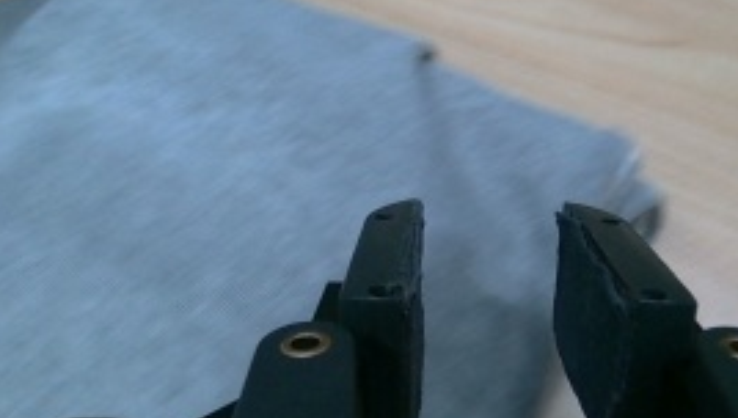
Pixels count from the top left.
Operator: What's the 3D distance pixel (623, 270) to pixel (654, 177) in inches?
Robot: 4.3 in
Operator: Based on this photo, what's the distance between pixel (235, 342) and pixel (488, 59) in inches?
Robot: 5.1 in
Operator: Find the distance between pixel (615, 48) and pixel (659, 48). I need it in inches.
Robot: 0.6 in
